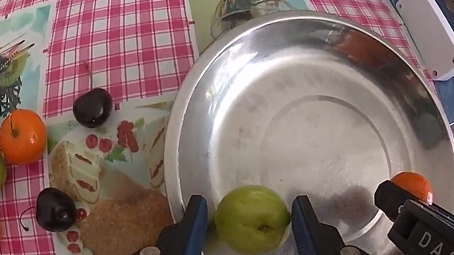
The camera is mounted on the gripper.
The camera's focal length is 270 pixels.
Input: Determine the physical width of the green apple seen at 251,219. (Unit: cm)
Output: 3.8
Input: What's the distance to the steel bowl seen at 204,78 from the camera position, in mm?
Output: 159
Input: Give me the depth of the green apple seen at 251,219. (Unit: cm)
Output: 12.3
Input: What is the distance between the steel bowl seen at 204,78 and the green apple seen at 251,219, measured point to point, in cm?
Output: 8.7
